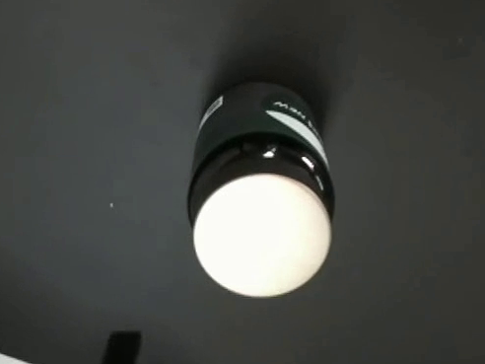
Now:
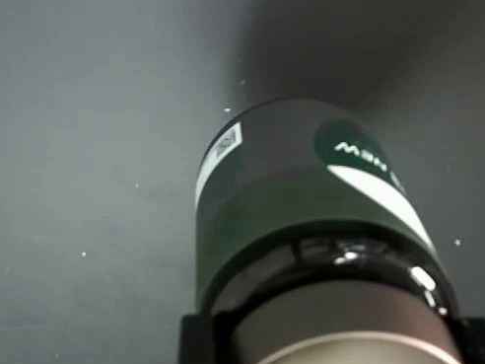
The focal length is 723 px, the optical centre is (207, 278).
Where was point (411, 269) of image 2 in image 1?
moved
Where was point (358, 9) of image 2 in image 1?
out of view
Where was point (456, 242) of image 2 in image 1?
out of view
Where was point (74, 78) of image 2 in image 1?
out of view
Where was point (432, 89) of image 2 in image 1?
out of view
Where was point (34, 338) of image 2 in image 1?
out of view
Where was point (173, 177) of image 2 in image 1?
out of view
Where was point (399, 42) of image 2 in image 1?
out of view
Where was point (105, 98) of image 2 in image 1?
out of view
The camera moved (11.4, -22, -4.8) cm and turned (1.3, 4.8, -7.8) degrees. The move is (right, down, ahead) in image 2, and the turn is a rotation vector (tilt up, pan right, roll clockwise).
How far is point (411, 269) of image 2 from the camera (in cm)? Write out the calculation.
Same point in image 1: it moved, so can't triangulate
Depth by eye ≈ 15.6 cm
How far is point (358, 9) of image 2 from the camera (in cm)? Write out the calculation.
Same point in image 1: out of view, so can't triangulate
Depth by eye ≈ 28.4 cm
